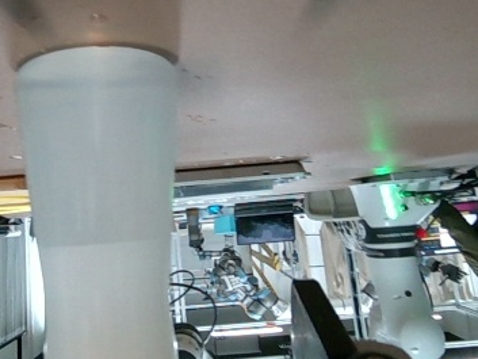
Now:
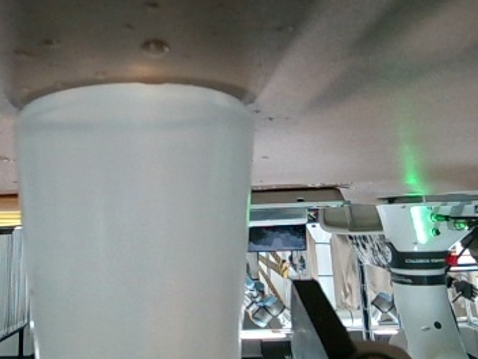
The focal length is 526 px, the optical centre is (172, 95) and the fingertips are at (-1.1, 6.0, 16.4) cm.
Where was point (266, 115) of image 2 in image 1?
[192, 74]
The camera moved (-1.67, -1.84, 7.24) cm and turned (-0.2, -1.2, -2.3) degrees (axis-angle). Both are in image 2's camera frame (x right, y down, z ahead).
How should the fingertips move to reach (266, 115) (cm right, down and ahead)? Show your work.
Match in image 1: (192, 74)
Lens distortion: small
With the camera's turn undone = (192, 74) rotated by (0.2, 1.2, 2.3) degrees = (204, 73)
Parallax in x = 204 - 266 = -62 px
Pixels from centre = 204 - 172 = 32 px
Depth = (focal length * move right - pixels from centre * move ahead) / parallax = (526 * (-1.67) - 32 * 7.24) / (-62) = (-878.42 - 231.68) / (-62) = -1110.1 / (-62) = 17.9 cm
Right of the camera = (x - centre x) * depth / focal length = (266 - 172) * 17.9 / 526 = 3.2 cm
Down from the camera = (y - centre y) * depth / focal length = (115 - 95) * 17.9 / 526 = 0.7 cm
Offset = (right, down, depth) - fingertips = (3.2, 0.7, 17.9) - (-1.1, 6.0, 16.4) = (4.3, -5.3, 1.5) cm
Is that point where the fingertips would close? no
